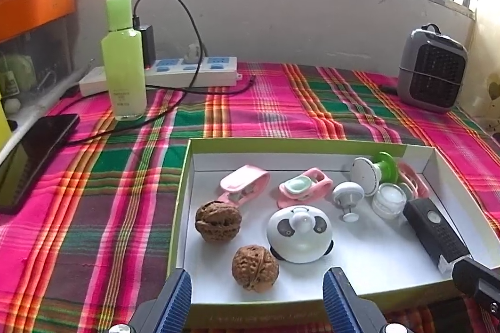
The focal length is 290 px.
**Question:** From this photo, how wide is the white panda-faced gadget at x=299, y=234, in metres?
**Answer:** 0.046 metres.

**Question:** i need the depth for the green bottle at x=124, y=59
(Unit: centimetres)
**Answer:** 27.6 centimetres.

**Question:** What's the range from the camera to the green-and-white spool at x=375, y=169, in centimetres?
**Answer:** 22.4 centimetres.

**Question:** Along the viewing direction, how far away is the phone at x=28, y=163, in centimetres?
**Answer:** 24.1 centimetres.

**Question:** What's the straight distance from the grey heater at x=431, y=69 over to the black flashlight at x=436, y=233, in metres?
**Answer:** 0.325 metres.

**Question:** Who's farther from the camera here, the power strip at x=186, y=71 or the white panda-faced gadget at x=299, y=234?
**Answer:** The power strip.

